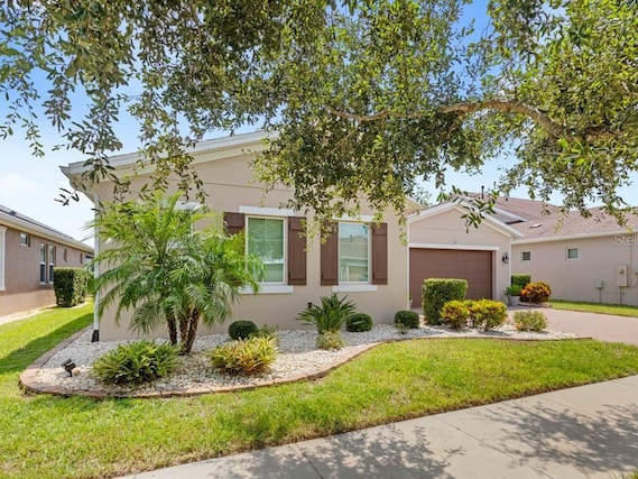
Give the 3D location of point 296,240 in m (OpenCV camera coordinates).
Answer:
(-0.53, 0.03, 9.44)

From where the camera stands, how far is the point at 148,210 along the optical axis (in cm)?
583

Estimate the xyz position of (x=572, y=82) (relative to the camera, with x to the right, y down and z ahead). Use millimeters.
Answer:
(2943, -1822, 4560)

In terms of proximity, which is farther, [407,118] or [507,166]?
[507,166]

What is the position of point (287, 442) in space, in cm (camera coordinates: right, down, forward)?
(-30, 195, 379)

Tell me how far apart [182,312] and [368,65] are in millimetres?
4356

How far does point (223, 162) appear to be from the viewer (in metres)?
9.00

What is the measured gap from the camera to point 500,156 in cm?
642

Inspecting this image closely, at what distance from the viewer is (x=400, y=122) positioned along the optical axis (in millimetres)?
4366

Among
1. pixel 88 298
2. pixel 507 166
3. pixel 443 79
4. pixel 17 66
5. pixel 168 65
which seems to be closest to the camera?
pixel 17 66

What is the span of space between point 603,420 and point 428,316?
619 centimetres

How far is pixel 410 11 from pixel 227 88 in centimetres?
213

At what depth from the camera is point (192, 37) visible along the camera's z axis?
3596mm

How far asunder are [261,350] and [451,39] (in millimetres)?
4777

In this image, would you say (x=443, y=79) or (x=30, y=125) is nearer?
(x=30, y=125)

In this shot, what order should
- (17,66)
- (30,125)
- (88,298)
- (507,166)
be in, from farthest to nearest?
(88,298) → (507,166) → (30,125) → (17,66)

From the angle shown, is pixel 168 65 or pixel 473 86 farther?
pixel 473 86

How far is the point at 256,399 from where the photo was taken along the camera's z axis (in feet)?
15.4

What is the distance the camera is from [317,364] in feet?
20.6

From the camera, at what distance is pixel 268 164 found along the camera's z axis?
18.7 ft

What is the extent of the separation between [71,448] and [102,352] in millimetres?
3742

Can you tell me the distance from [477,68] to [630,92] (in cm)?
165

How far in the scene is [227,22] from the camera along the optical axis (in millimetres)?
3460
